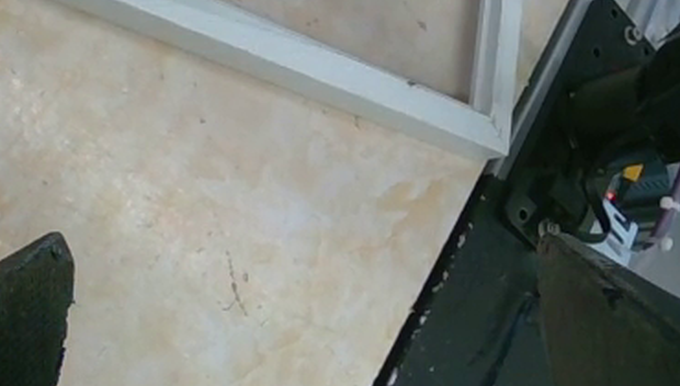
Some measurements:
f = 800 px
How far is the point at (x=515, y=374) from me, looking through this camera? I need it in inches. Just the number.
18.7
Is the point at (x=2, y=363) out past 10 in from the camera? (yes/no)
no
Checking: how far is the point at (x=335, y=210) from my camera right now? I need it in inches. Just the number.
16.6
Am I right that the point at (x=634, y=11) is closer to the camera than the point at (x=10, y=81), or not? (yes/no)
no
